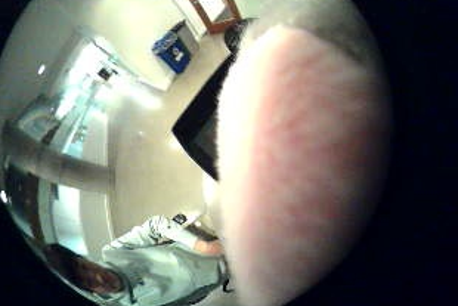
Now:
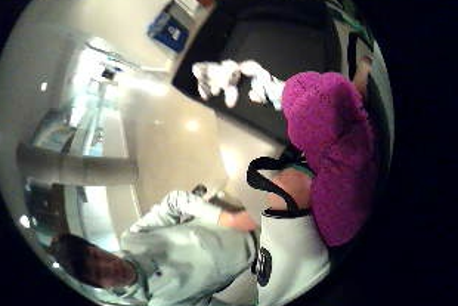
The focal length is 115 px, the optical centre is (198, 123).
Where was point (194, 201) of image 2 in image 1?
[174, 228]
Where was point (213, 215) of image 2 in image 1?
[190, 241]
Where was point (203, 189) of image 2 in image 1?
[182, 218]
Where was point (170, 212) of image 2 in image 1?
[151, 233]
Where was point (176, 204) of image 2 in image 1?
[157, 228]
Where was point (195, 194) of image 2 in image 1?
[175, 221]
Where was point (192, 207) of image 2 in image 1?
[172, 233]
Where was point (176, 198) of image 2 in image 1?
[158, 223]
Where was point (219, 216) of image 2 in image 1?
[195, 243]
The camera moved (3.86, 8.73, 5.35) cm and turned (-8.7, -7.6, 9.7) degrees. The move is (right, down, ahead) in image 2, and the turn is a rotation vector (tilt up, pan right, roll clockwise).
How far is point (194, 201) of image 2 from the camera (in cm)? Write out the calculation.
Same point in image 1: (174, 228)
Lens distortion: too large to triangulate
Depth ≈ 41.6 cm
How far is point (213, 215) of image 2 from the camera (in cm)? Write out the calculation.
Same point in image 1: (190, 241)
Lens distortion: too large to triangulate
Depth ≈ 36.4 cm
